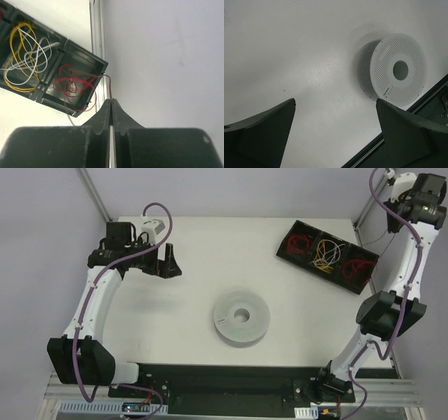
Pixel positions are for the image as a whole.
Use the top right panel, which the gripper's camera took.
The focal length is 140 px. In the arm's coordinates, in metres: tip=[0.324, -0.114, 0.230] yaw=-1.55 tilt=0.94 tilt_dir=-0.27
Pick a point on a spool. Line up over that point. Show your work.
Spool: at (399, 70)
Spot straight below the gripper: (306, 93)
Error right in the image: about 0.262 m
Error up in the image: about 0.062 m
Image right, in the arm's axes = (cos(yaw), sin(yaw)) = (cos(-1.55), sin(-1.55)) = (0.021, -1.000)
Image up, in the arm's axes = (-sin(yaw), cos(yaw)) = (1.000, 0.021)
Move = error right * image right + error up * image up = 0.262 * (0.021, -1.000) + 0.062 * (1.000, 0.021) = (0.068, -0.261) m
Target = tip + move = (0.324, -0.114) + (0.068, -0.261) = (0.392, -0.375) m
Length of the move = sqrt(0.068^2 + (-0.261)^2) = 0.270 m
Lined up already (within 0.02 m)? 0.270 >= 0.02, so no
